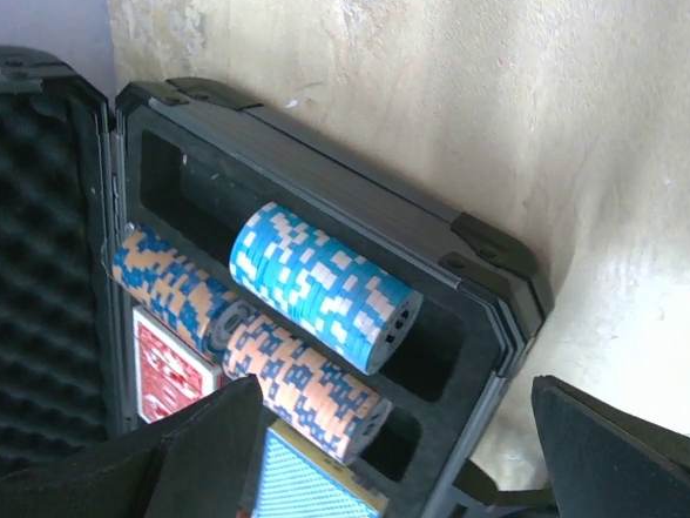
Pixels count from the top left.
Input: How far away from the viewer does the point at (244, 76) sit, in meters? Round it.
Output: 0.26 m
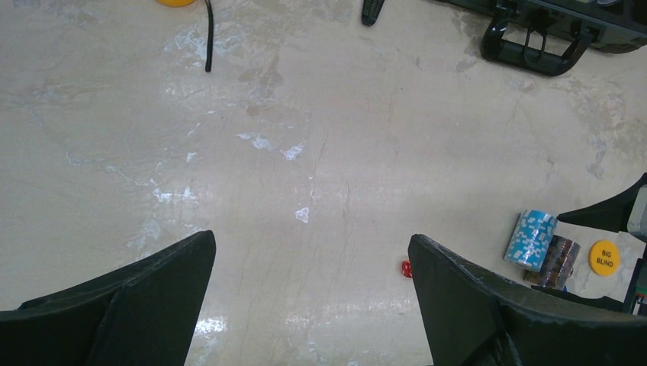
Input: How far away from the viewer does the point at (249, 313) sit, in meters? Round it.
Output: 0.35 m
